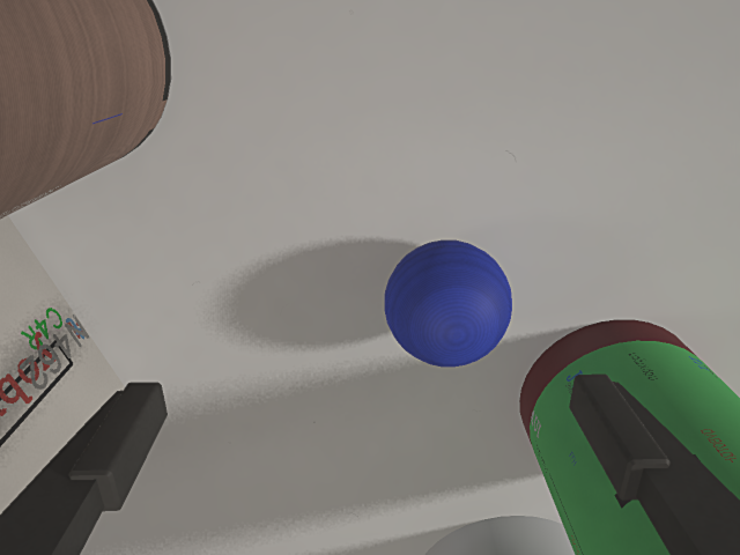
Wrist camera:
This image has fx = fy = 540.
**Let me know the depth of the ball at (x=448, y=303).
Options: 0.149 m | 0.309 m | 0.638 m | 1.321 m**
0.149 m

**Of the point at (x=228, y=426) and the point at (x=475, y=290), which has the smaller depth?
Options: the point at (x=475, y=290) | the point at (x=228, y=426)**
the point at (x=475, y=290)

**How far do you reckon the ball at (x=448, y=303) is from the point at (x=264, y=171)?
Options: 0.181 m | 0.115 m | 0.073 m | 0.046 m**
0.073 m

